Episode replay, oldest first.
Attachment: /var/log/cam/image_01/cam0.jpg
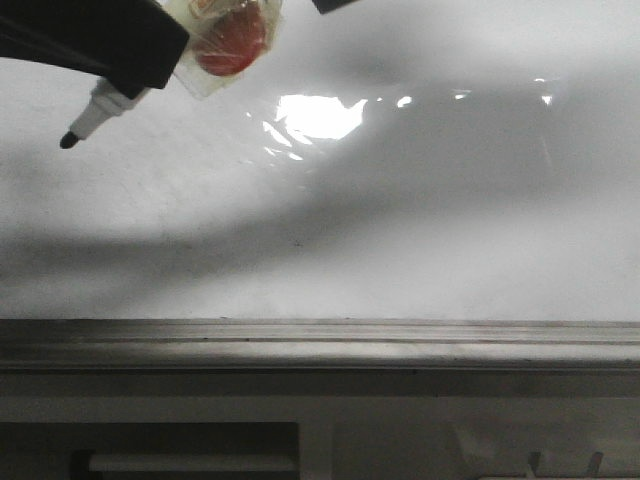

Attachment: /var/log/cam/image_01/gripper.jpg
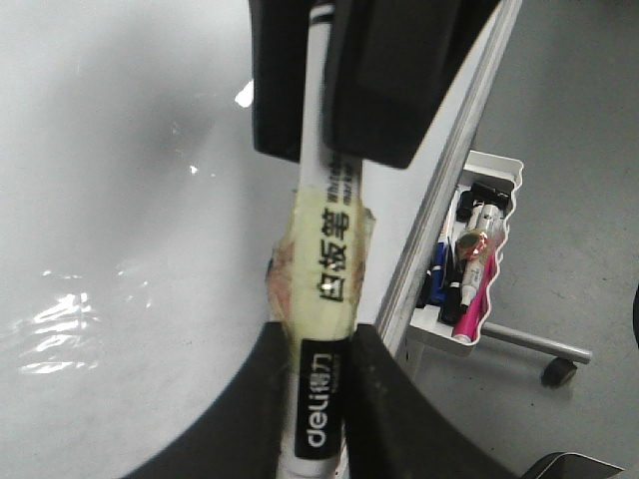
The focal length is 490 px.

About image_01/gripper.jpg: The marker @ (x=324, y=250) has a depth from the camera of 10.9 centimeters.
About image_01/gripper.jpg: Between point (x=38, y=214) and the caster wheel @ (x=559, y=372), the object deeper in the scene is the caster wheel @ (x=559, y=372).
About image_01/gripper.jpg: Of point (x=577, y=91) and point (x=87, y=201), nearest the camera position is point (x=87, y=201).
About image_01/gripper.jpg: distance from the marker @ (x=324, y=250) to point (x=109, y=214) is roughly 11.4 centimeters
